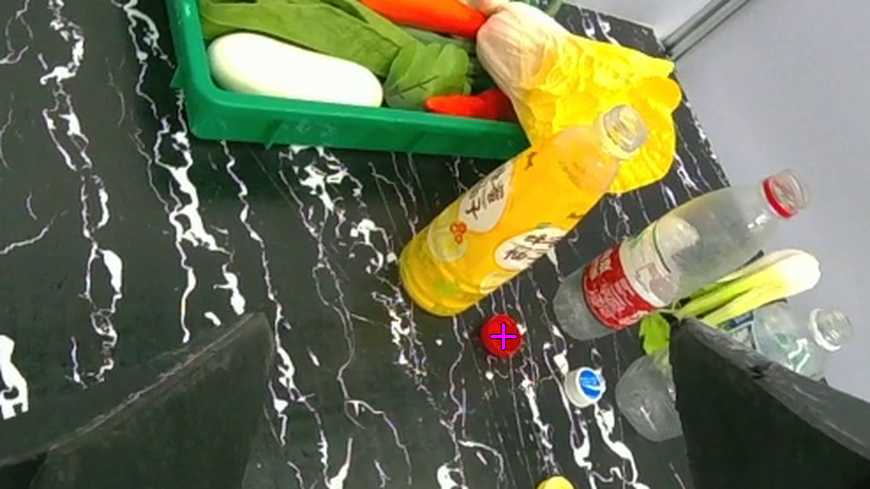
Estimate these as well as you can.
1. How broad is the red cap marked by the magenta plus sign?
approximately 0.035 m
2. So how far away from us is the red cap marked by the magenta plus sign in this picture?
approximately 0.545 m
